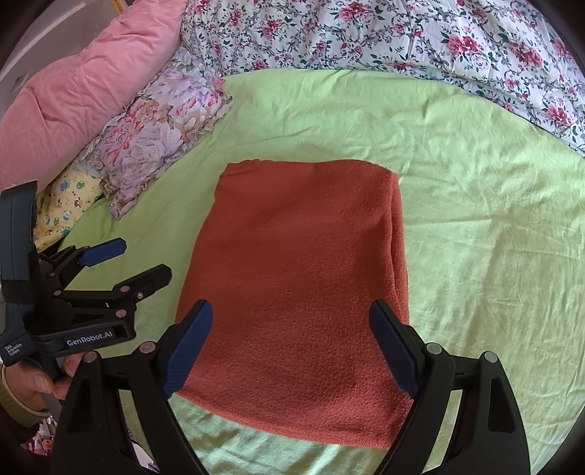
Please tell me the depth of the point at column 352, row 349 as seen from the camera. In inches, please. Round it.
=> Approximately 6 inches.
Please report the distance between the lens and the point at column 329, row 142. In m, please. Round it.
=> The point at column 329, row 142 sits about 0.32 metres away.
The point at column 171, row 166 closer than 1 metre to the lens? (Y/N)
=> Y
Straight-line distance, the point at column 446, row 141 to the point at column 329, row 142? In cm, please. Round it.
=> I'd say 18 centimetres.
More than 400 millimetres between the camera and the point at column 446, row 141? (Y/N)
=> N
